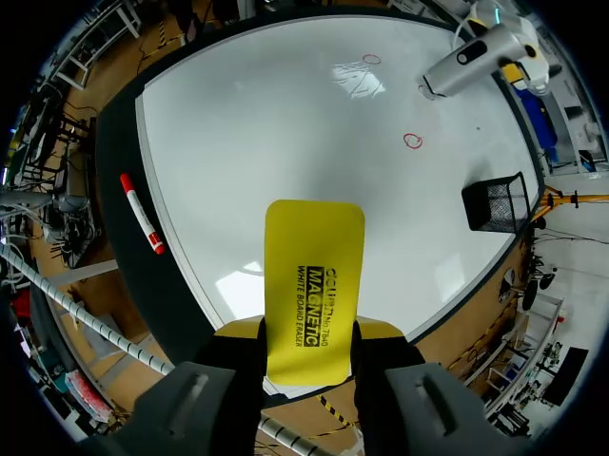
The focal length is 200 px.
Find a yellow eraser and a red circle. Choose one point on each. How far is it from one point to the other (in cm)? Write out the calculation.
Yellow eraser: pixel (314, 237), depth: about 9.6 cm
Red circle: pixel (409, 135), depth: about 23.6 cm
Gap in the image plane: about 20.0 cm
Depth gap = 23.6 - 9.6 = 14.0 cm
Distance = sqrt(gap in the image plane^2 + depth gap^2) = sqrt(20.0^2 + 14.0^2) = 24.4 cm
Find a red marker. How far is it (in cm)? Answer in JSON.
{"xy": [148, 230], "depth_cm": 20.4}
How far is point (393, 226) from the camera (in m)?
0.239
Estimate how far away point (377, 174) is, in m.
0.234
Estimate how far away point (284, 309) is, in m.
0.094
